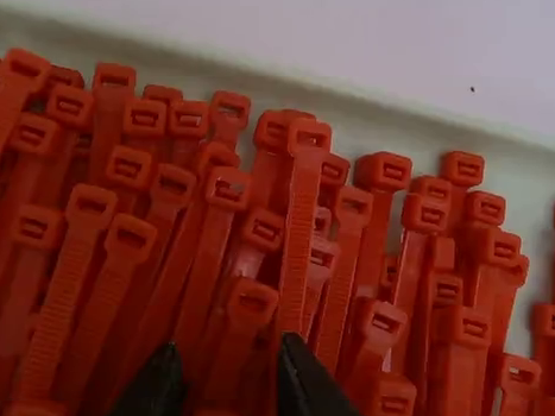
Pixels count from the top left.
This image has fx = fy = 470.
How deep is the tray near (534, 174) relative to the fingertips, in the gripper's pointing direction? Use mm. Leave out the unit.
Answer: 43
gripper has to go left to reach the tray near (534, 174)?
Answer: no
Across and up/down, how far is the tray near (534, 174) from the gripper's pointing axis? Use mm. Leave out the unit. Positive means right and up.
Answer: (82, 23)
